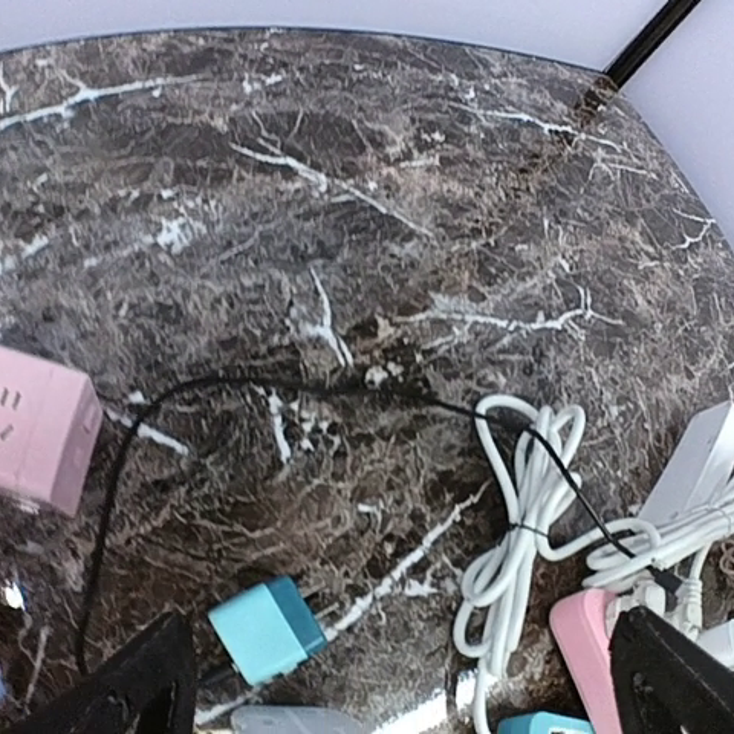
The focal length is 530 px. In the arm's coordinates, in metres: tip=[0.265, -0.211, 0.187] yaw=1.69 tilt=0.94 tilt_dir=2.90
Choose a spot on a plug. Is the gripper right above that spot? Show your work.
Plug: pixel (268, 630)
Spot straight below the gripper: (266, 618)
Gap right in the picture: about 0.000 m
Gap up in the picture: about -0.006 m
Picture right, in the arm's axes = (cos(yaw), sin(yaw)) = (cos(1.69), sin(1.69)) = (-0.119, 0.993)
Picture up, in the arm's axes = (-sin(yaw), cos(yaw)) = (-0.993, -0.119)
Move = gap right * picture right + gap up * picture up = 0.000 * (-0.119, 0.993) + (-0.006) * (-0.993, -0.119) = (0.006, 0.001) m
Goal = tip + move = (0.265, -0.211) + (0.006, 0.001) = (0.271, -0.210) m
Distance to move = sqrt(0.006^2 + 0.001^2) = 0.006 m
Lined up (within 0.02 m)? 0.006 < 0.02, so yes
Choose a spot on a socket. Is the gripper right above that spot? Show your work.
Socket: pixel (699, 467)
Spot straight below the gripper: (266, 618)
Gap right in the picture: about 0.311 m
Gap up in the picture: about 0.091 m
Picture right, in the arm's axes = (cos(yaw), sin(yaw)) = (cos(1.69), sin(1.69)) = (-0.119, 0.993)
Picture up, in the arm's axes = (-sin(yaw), cos(yaw)) = (-0.993, -0.119)
Move = gap right * picture right + gap up * picture up = 0.311 * (-0.119, 0.993) + 0.091 * (-0.993, -0.119) = (-0.127, 0.298) m
Goal = tip + move = (0.265, -0.211) + (-0.127, 0.298) = (0.138, 0.087) m
Distance to move = sqrt((-0.127)^2 + 0.298^2) = 0.324 m
Lined up (within 0.02 m)? 0.324 >= 0.02, so no
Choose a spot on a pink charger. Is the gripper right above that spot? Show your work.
Pink charger: pixel (20, 431)
Spot straight below the gripper: (266, 618)
Gap right in the picture: about -0.118 m
Gap up in the picture: about 0.064 m
Picture right, in the arm's axes = (cos(yaw), sin(yaw)) = (cos(1.69), sin(1.69)) = (-0.119, 0.993)
Picture up, in the arm's axes = (-sin(yaw), cos(yaw)) = (-0.993, -0.119)
Move = gap right * picture right + gap up * picture up = -0.118 * (-0.119, 0.993) + 0.064 * (-0.993, -0.119) = (-0.050, -0.125) m
Goal = tip + move = (0.265, -0.211) + (-0.050, -0.125) = (0.215, -0.336) m
Distance to move = sqrt((-0.050)^2 + (-0.125)^2) = 0.135 m
Lined up (within 0.02 m)? 0.135 >= 0.02, so no
